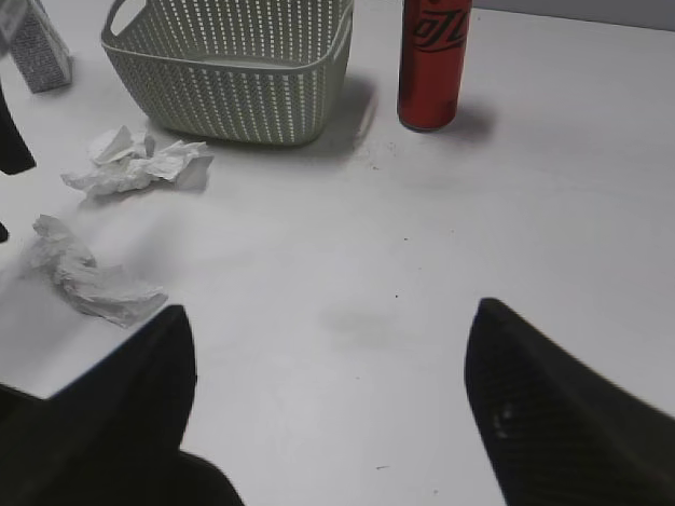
Q1. Could you estimate how far the spot @ 33,40 is from the camera (cm)? Tell me briefly.
A1. Close to 51.7 cm.

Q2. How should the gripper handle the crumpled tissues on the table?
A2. Pinch them gently from above.

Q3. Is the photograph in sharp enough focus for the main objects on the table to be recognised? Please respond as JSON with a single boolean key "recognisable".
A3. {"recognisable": true}

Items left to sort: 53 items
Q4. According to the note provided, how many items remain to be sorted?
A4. 53 items

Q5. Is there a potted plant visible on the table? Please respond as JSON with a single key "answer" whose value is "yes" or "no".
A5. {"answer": "no"}

